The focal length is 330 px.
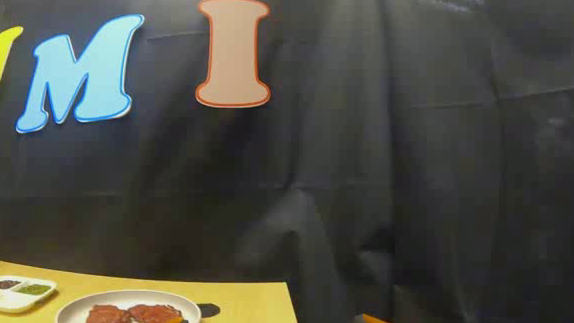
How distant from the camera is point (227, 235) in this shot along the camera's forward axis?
64.5cm

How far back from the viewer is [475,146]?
568mm

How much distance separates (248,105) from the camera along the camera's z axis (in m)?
0.677

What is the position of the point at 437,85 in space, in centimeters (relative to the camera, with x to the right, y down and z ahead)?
(29.0, -17.5, 57.4)

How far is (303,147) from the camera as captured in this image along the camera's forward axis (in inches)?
27.32

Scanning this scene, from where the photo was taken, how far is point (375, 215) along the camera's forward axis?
660 millimetres

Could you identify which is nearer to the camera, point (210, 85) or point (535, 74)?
point (535, 74)

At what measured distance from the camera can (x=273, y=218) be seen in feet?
2.154

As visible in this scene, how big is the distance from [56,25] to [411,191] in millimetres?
1033

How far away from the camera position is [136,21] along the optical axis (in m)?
0.683

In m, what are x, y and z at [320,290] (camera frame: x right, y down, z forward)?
(0.072, 0.308, 0.634)

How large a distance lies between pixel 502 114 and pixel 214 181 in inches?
23.57

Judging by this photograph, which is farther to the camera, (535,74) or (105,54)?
(105,54)

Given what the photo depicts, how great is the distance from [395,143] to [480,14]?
1.188 feet

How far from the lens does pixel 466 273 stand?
556 millimetres

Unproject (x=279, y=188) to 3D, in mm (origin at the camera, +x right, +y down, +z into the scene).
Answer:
(-15, 63, 673)

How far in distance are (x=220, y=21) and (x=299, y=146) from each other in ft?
1.265

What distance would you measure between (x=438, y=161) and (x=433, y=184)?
5.4cm

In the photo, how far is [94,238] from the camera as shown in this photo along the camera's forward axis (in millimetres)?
622

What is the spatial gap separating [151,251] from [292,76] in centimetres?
52.9
